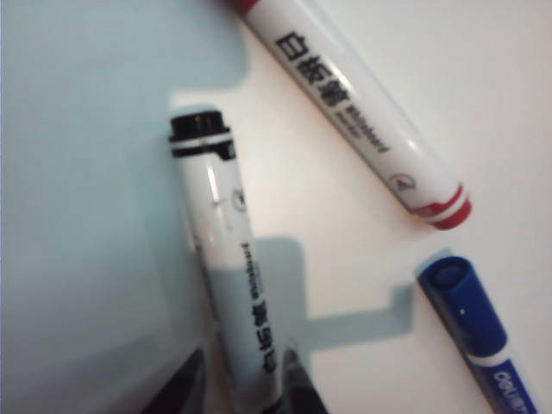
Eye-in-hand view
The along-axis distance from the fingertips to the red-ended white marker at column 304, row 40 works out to 1.4 in.
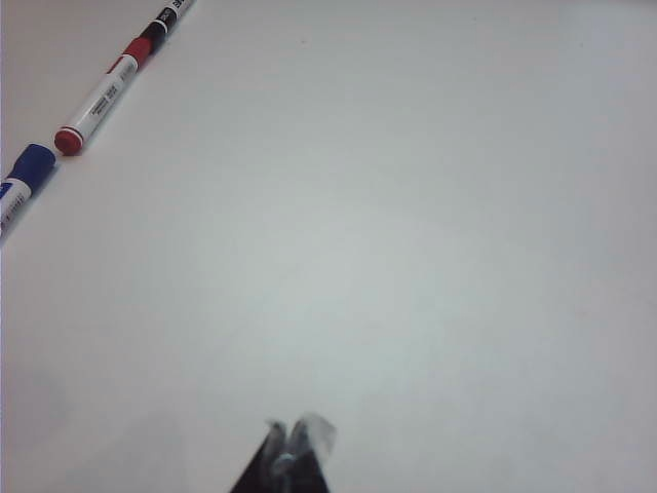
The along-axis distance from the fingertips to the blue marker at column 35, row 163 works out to 7.5 in.
